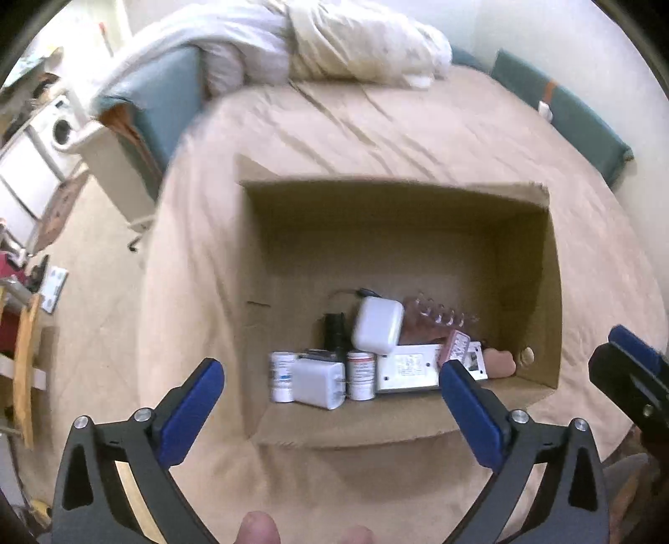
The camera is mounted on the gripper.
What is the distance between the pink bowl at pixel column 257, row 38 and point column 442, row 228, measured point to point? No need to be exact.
No pink bowl in view, so I can't say.
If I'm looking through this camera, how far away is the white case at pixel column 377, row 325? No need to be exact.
approximately 236 millimeters
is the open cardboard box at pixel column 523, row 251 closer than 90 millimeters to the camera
no
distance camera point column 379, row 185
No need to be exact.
approximately 176 millimeters
